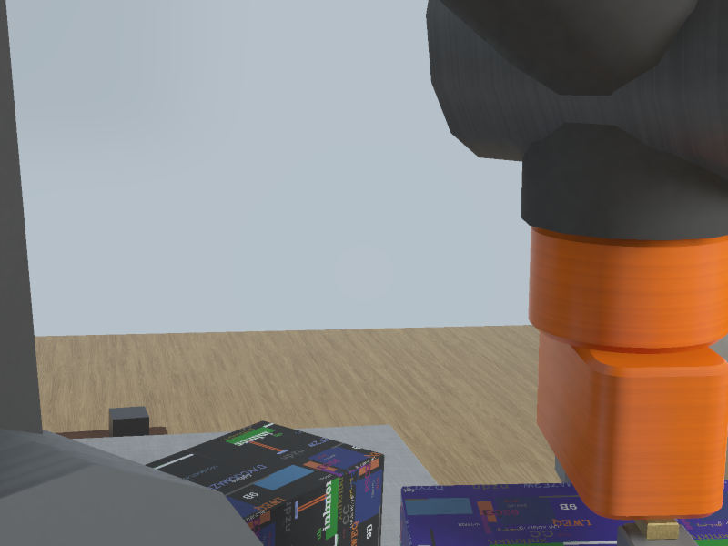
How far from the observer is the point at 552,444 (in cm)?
42.1

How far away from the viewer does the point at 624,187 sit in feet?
1.163

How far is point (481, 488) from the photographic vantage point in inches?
17.26

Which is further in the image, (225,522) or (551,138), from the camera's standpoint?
(551,138)

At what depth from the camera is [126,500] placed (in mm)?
129

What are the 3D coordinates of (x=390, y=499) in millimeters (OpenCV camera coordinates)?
(18, 151, 725)

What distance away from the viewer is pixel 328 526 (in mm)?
602

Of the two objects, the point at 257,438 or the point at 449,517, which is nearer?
the point at 449,517

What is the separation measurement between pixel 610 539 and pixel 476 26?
0.199 metres

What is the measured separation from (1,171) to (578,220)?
25.6cm

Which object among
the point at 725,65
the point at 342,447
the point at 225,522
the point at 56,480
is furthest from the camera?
the point at 342,447

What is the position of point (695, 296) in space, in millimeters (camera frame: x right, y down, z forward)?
(112, 8, 366)

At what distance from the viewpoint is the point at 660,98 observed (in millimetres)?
333

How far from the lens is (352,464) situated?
622 millimetres

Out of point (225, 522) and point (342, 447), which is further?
point (342, 447)

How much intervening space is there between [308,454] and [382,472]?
0.151 feet

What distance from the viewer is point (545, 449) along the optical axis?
3600mm

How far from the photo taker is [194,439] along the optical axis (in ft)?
2.708

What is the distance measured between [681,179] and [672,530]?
0.117m

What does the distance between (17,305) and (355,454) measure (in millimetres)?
508

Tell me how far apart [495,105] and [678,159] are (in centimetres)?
6.4

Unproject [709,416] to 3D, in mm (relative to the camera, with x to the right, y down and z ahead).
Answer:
(114, 47, 358)

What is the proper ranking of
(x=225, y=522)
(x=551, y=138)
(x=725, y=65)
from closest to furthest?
(x=225, y=522), (x=725, y=65), (x=551, y=138)
